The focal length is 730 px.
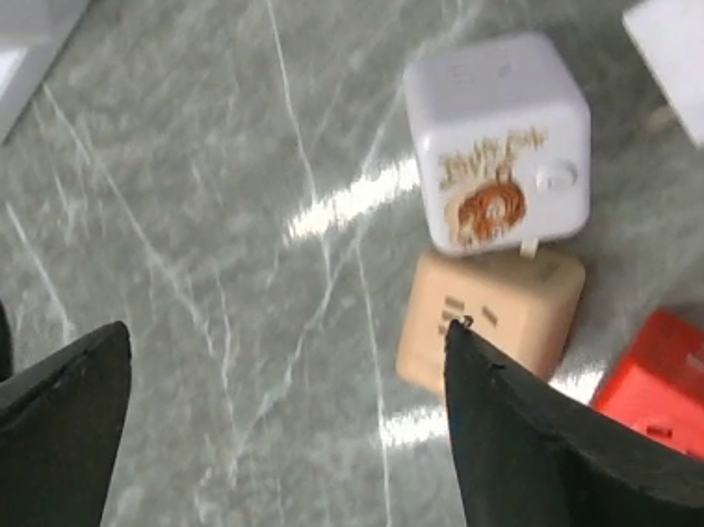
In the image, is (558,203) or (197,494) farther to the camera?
(197,494)

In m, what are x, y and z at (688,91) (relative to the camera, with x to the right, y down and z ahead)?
(0.112, -0.058, 0.249)

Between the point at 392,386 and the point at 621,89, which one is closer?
the point at 621,89

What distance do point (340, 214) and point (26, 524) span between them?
282 mm

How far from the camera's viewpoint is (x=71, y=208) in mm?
473

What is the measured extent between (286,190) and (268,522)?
214 mm

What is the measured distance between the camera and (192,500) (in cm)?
48.8

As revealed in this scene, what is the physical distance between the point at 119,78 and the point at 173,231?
95 millimetres

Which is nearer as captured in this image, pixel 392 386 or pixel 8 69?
pixel 392 386

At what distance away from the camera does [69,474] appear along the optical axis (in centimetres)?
11.1

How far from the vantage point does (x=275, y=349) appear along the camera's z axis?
1.360 ft

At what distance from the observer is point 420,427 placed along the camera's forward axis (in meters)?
0.378

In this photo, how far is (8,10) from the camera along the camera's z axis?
0.360 m

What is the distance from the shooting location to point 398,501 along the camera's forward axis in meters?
0.399

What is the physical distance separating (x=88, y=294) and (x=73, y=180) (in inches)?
3.07

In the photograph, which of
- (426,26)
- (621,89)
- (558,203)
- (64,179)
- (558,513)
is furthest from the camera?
(64,179)

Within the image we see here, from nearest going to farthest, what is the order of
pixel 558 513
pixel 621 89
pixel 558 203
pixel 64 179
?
1. pixel 558 513
2. pixel 558 203
3. pixel 621 89
4. pixel 64 179

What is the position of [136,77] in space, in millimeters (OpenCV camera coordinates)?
(-125, -108, 413)

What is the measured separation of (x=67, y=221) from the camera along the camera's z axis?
477 millimetres

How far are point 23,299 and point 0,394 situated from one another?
468mm

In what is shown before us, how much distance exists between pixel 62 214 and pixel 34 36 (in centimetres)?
13.6

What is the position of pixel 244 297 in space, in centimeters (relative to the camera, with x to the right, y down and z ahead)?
(-6.2, 1.9, 41.6)

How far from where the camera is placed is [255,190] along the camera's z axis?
39.2 cm
